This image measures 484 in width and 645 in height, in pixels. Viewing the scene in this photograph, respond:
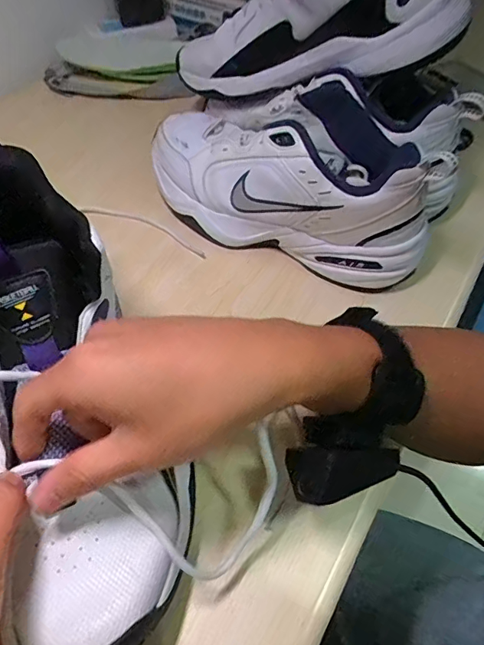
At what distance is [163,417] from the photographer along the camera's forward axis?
20.1cm

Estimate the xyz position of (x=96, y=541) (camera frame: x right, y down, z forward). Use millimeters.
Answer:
(-72, 109, 232)

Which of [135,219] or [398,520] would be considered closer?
[135,219]

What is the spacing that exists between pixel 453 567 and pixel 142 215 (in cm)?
47.2

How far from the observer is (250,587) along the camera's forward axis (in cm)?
26.6

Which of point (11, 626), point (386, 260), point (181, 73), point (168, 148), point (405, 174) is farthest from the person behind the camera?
point (181, 73)

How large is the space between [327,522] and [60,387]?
7.23 inches

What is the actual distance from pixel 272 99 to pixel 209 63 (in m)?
0.071

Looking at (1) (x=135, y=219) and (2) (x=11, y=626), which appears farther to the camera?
(1) (x=135, y=219)

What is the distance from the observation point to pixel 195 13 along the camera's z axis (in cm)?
68.7

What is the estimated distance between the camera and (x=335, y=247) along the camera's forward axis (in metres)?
0.386

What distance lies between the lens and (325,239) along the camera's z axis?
38.4 cm

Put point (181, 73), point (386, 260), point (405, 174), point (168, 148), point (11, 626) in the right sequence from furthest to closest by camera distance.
1. point (181, 73)
2. point (168, 148)
3. point (386, 260)
4. point (405, 174)
5. point (11, 626)

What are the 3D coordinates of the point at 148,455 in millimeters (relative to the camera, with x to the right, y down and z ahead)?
(-41, 58, 205)

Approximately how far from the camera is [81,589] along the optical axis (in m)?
0.220

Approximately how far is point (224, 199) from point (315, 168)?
95 mm

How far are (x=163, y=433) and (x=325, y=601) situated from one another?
0.152 metres

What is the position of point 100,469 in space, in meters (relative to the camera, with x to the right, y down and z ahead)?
(-0.063, 0.066, 0.208)

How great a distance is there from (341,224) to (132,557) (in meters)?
0.270

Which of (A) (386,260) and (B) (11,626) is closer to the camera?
(B) (11,626)

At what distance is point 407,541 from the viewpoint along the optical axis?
0.498m

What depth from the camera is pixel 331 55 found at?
0.386 metres

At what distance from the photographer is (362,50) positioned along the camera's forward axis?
1.214 ft
